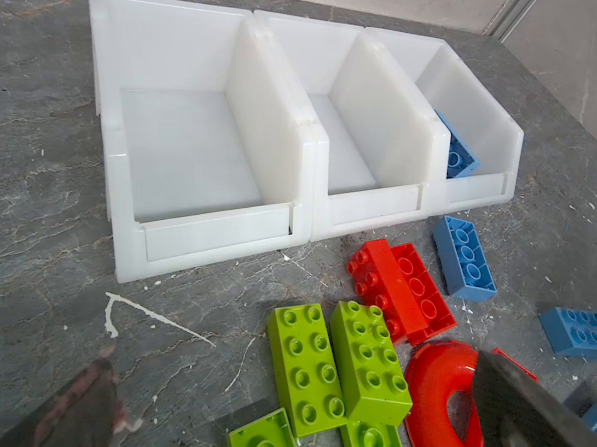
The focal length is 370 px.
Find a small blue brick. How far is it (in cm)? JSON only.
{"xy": [579, 333], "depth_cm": 30.8}
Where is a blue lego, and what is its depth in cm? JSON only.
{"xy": [466, 271], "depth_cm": 29.8}
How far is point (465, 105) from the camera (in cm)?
39.8
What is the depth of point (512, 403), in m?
0.077
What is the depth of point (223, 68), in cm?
32.8
